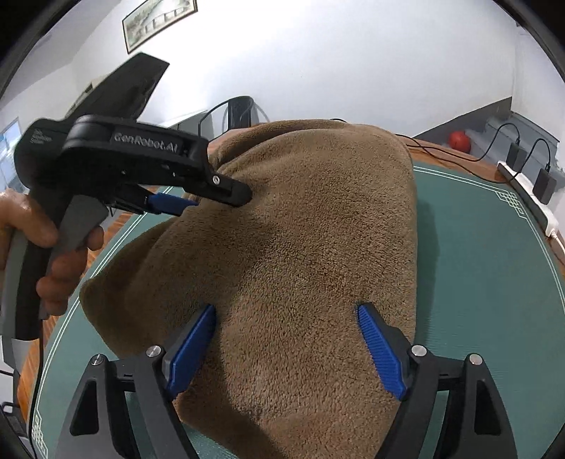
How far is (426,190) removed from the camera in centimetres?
27.1

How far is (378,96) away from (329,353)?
1874mm

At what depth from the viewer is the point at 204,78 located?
1.541 metres

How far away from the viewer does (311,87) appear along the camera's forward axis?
1412mm

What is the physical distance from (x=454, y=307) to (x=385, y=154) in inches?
5.97

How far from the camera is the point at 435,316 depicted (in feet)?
0.483

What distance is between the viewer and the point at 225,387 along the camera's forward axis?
0.301 feet

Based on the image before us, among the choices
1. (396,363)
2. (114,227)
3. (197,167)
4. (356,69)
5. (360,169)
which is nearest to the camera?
(396,363)

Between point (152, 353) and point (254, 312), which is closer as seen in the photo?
point (152, 353)

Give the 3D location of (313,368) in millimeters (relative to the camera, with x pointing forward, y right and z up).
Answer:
(92, 13, -57)

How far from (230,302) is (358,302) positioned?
0.070 metres

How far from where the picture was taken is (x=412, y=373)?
61 millimetres

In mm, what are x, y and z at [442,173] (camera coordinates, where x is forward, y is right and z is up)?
(305, 285, 138)

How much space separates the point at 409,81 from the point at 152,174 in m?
1.902

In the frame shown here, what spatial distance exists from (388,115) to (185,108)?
6.697 ft

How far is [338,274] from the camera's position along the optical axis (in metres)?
0.117

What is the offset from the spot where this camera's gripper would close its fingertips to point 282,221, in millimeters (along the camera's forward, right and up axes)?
(6, -4, 54)

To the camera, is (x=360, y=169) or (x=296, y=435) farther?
(x=360, y=169)

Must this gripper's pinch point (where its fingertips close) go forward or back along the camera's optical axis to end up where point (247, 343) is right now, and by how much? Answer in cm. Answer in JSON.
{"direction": "back", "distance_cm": 2.8}

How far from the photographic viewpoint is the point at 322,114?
1565 mm

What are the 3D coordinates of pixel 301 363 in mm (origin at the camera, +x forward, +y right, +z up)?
(94, 7, -55)

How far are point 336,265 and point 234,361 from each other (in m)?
0.075

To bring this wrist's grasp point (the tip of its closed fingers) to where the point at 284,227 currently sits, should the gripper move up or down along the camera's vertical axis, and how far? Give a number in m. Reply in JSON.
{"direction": "up", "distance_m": 0.049}

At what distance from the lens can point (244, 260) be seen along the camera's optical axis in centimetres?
12.8

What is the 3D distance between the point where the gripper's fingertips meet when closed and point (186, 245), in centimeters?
8.2

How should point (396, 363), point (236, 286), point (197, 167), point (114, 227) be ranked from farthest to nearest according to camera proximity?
point (114, 227) → point (236, 286) → point (197, 167) → point (396, 363)
